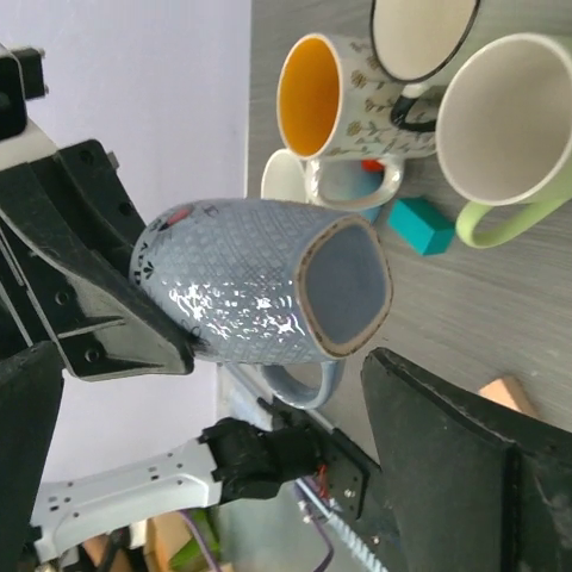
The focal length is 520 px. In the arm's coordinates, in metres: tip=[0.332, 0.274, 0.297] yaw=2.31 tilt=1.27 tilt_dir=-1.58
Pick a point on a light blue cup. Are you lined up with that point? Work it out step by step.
Light blue cup: pixel (263, 271)
Going straight down, the gripper lands at: (302, 343)
Gap right in the image ≈ -0.006 m
Gap up in the image ≈ 0.023 m
Image right, in the arm's axes = (cos(yaw), sin(yaw)) = (cos(2.31), sin(2.31)) = (-0.674, 0.739)
Image up, in the arm's axes = (-sin(yaw), cos(yaw)) = (-0.739, -0.674)
Move = gap right · image right + gap up · image up = -0.006 · (-0.674, 0.739) + 0.023 · (-0.739, -0.674) = (-0.013, -0.020) m
Goal = tip + move = (0.332, 0.274) + (-0.013, -0.020) = (0.319, 0.254) m
Distance to move = √((-0.013)² + (-0.020)²) = 0.024 m
Lined up (within 0.02 m)? 0.024 ≥ 0.02, so no
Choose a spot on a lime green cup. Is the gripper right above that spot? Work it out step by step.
Lime green cup: pixel (563, 106)
Going straight down, the gripper lands at: (302, 343)
Gap right in the image ≈ -0.088 m, ignoring height (the point only appears right of the landing spot because of the viewpoint)
Gap up in the image ≈ 0.105 m
Image right, in the arm's axes = (cos(yaw), sin(yaw)) = (cos(2.31), sin(2.31)) = (-0.674, 0.739)
Image up, in the arm's axes = (-sin(yaw), cos(yaw)) = (-0.739, -0.674)
Move = gap right · image right + gap up · image up = -0.088 · (-0.674, 0.739) + 0.105 · (-0.739, -0.674) = (-0.018, -0.136) m
Goal = tip + move = (0.332, 0.274) + (-0.018, -0.136) = (0.314, 0.138) m
Distance to move = √((-0.018)² + (-0.136)²) = 0.137 m
Lined up (within 0.02 m)? 0.137 ≥ 0.02, so no
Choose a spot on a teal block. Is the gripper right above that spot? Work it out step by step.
Teal block: pixel (418, 223)
Going straight down, the gripper lands at: (302, 343)
Gap right in the image ≈ -0.188 m, ignoring height (the point only appears right of the landing spot because of the viewpoint)
Gap up in the image ≈ 0.030 m
Image right, in the arm's axes = (cos(yaw), sin(yaw)) = (cos(2.31), sin(2.31)) = (-0.674, 0.739)
Image up, in the arm's axes = (-sin(yaw), cos(yaw)) = (-0.739, -0.674)
Move = gap right · image right + gap up · image up = -0.188 · (-0.674, 0.739) + 0.030 · (-0.739, -0.674) = (0.105, -0.159) m
Goal = tip + move = (0.332, 0.274) + (0.105, -0.159) = (0.437, 0.115) m
Distance to move = √(0.105² + (-0.159)²) = 0.191 m
Lined up (within 0.02 m)? 0.191 ≥ 0.02, so no
